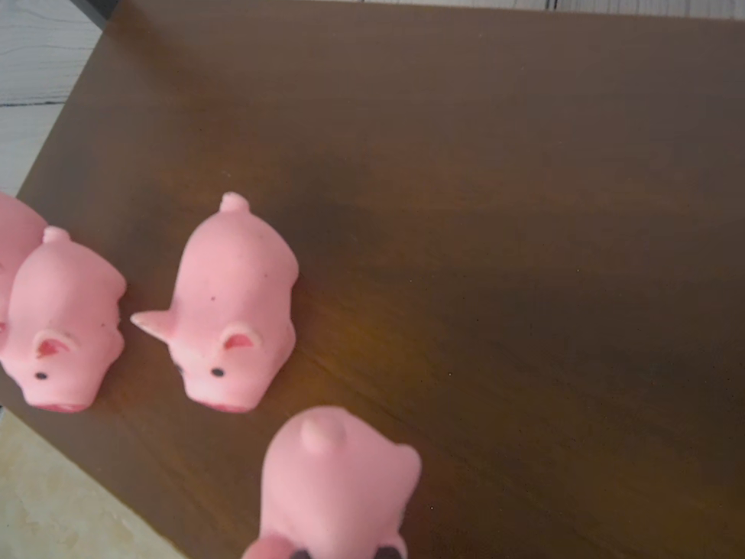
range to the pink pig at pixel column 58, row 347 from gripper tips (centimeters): 10.3
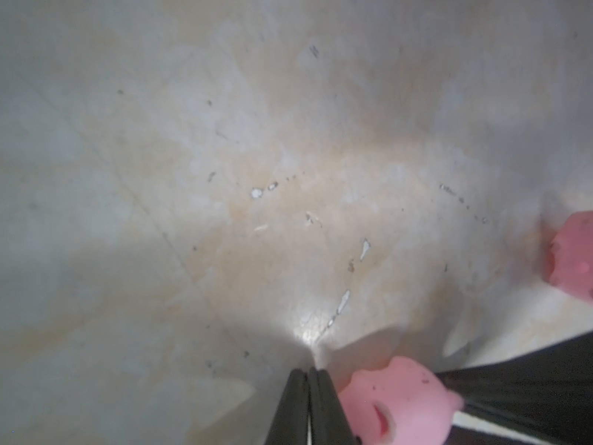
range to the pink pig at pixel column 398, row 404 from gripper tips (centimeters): 3.5
